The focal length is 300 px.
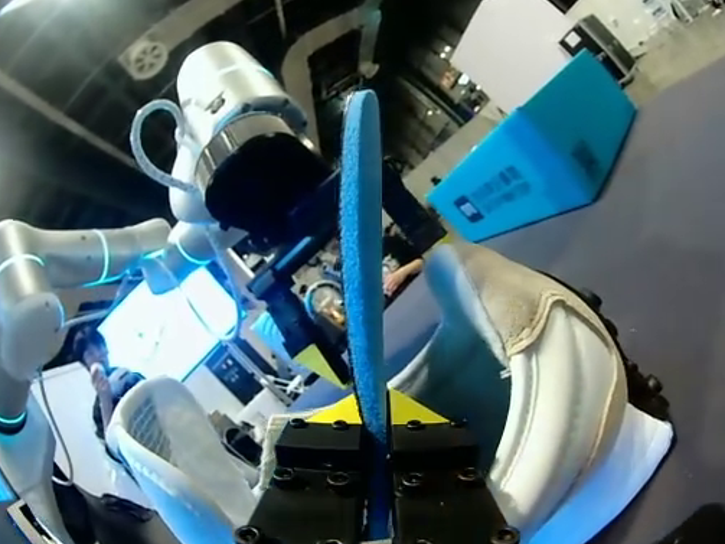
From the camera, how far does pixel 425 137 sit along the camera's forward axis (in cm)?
718.3

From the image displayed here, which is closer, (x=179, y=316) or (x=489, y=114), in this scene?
(x=179, y=316)

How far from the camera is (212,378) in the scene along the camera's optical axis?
429.1 centimetres

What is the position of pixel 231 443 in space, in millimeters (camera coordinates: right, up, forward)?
(-1560, -1977, 2893)

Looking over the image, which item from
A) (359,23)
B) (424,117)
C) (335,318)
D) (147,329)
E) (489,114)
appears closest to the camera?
(147,329)

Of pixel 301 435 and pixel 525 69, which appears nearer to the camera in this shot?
pixel 301 435

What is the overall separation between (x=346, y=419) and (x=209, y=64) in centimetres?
33.1

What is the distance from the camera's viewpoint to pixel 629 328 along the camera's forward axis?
5.03 inches

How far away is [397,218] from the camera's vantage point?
18.1 cm

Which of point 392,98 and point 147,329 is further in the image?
point 392,98

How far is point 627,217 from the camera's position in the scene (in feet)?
0.642

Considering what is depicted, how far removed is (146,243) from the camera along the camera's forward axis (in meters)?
0.509

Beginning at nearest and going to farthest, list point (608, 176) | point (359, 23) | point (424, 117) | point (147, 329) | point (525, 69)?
point (608, 176) < point (147, 329) < point (525, 69) < point (359, 23) < point (424, 117)

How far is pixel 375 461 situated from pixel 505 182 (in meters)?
0.408

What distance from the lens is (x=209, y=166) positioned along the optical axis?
141 millimetres

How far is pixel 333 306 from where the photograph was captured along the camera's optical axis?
10.468 feet

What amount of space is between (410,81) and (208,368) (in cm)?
766.8

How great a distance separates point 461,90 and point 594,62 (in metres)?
7.117

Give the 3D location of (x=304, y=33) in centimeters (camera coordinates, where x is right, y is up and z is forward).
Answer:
(-123.9, 481.0, 467.4)

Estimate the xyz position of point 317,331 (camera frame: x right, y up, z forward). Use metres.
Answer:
(-0.030, -0.039, 0.196)

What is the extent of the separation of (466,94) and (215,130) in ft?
24.510

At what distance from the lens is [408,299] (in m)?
0.714

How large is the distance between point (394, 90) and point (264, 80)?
8.056 metres
